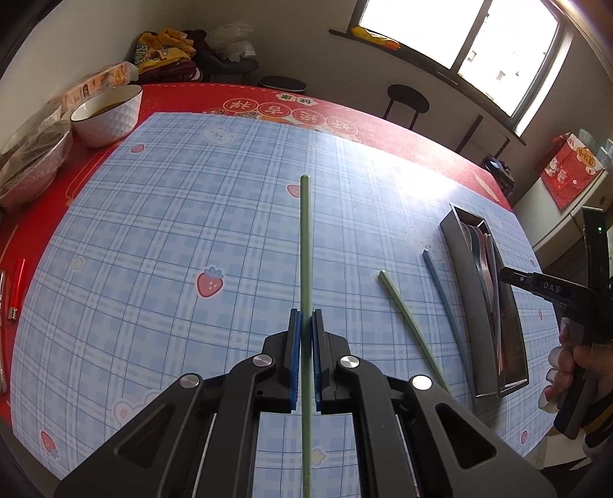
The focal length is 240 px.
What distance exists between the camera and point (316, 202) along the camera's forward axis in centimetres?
28.8

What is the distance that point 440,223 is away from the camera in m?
0.335

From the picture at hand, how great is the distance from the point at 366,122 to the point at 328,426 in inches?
22.78

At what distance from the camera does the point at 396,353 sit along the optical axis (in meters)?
0.204

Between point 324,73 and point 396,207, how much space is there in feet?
3.511

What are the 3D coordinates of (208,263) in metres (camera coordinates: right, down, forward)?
(-0.091, 0.008, 0.209)

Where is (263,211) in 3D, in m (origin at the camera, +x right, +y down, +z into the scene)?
(-0.046, -0.049, 0.260)

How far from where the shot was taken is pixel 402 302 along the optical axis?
0.751 feet

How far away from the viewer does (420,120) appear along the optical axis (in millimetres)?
1123

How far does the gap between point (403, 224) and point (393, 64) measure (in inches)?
45.20

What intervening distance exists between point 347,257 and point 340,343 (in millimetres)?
168

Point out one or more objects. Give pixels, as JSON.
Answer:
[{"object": "green chopstick", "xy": [305, 244]}]

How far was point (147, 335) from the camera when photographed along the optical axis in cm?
15.8

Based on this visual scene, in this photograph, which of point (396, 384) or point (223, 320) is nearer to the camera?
point (396, 384)

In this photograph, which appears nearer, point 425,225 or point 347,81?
point 425,225

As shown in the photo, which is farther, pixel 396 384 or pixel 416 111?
pixel 416 111

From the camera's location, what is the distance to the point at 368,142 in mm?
425

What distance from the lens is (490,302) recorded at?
0.824ft
